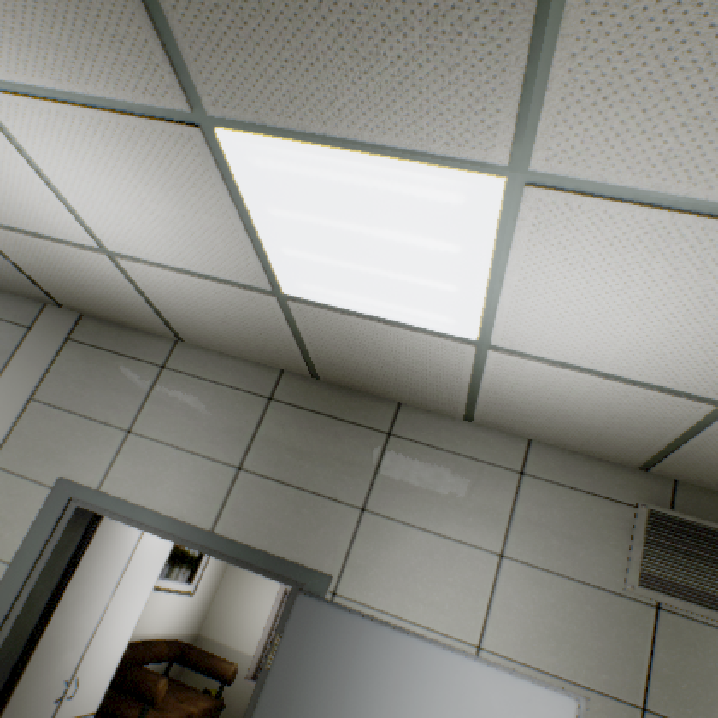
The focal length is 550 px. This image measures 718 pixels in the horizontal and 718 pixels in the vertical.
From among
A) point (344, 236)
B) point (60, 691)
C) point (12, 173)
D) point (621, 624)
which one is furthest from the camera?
point (60, 691)

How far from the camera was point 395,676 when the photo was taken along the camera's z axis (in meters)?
2.51

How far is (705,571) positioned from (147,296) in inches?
135

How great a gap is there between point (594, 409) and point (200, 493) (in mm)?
2288

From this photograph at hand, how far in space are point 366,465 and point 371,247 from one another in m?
1.61

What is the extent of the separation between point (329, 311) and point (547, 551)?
177 centimetres

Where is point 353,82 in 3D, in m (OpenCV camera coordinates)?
(-0.02, -0.72, 1.47)

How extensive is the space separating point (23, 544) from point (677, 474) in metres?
3.82

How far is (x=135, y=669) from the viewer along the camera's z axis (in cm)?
483

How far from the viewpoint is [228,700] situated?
7.14 metres

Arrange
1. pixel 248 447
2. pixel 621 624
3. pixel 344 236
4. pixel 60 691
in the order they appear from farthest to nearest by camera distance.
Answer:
pixel 60 691, pixel 248 447, pixel 621 624, pixel 344 236

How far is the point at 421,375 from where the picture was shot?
2.94 m

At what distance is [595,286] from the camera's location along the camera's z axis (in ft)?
6.04

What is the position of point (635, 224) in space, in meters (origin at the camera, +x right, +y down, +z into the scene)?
(0.78, -0.37, 1.56)

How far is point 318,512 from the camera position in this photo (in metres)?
3.18

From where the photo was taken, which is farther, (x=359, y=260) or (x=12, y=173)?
(x=12, y=173)

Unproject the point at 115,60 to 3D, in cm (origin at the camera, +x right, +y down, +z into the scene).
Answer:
(-73, -89, 170)

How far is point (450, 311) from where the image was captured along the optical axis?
2.29 meters

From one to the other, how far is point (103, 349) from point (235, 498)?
4.95ft

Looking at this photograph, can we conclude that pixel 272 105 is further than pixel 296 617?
No

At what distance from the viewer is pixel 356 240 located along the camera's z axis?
207 centimetres

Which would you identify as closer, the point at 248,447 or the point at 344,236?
the point at 344,236

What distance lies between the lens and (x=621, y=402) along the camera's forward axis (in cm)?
246
